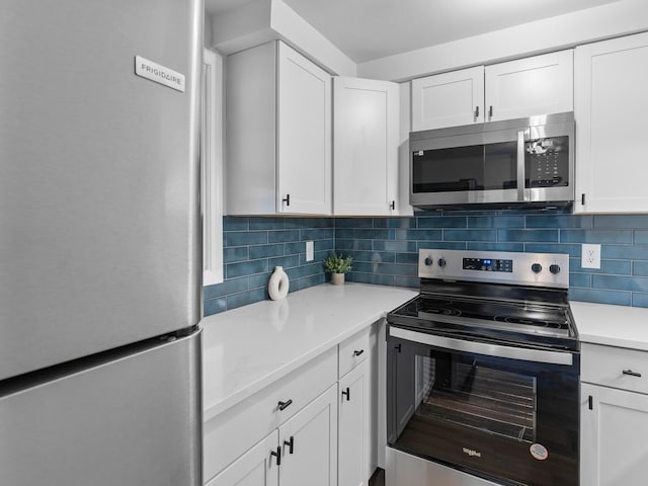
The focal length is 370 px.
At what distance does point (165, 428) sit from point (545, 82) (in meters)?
2.20

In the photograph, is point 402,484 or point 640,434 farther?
point 402,484

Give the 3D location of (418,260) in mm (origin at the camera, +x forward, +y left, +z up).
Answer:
(2463, -626, -117)

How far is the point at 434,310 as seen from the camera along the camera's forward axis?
2.01 m

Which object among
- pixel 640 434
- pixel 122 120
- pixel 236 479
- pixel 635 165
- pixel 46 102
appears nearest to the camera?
pixel 46 102

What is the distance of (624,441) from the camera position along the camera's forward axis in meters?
1.46

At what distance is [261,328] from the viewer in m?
1.58

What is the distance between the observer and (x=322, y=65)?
2.04 m

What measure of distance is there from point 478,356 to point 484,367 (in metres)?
0.05

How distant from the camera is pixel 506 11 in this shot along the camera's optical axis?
1.79 metres

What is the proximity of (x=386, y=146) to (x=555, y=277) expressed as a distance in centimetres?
121

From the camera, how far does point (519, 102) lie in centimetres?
195

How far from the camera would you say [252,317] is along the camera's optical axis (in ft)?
5.78

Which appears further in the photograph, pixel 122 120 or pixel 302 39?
pixel 302 39

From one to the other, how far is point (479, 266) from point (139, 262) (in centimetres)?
210

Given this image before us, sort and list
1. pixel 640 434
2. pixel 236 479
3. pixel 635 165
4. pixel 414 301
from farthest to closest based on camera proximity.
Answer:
pixel 414 301
pixel 635 165
pixel 640 434
pixel 236 479

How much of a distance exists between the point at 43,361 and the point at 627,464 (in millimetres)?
1972

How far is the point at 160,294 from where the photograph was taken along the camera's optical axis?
1.74 feet

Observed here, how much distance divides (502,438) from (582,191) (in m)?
1.21

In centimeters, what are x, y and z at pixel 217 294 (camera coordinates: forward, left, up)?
(182, 52, -25)

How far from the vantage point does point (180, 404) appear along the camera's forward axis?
0.56m

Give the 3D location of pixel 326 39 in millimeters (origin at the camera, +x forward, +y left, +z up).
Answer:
(2047, -14, 1116)

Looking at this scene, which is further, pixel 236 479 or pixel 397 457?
pixel 397 457
